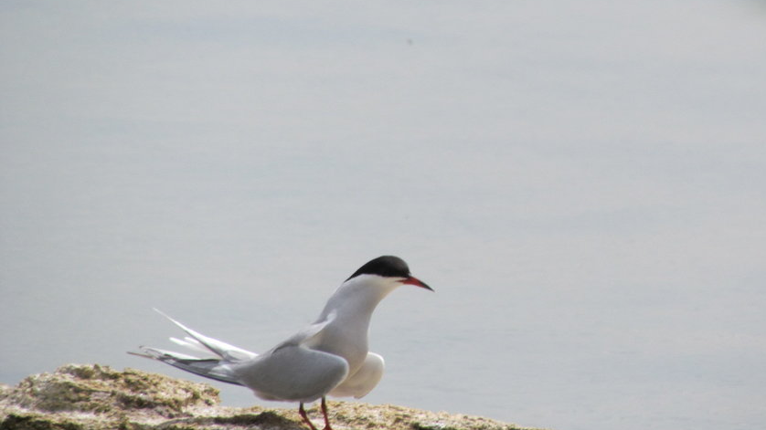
Camera distance of the bird? Measure in meters.
The camera is 1.88 metres from the bird.
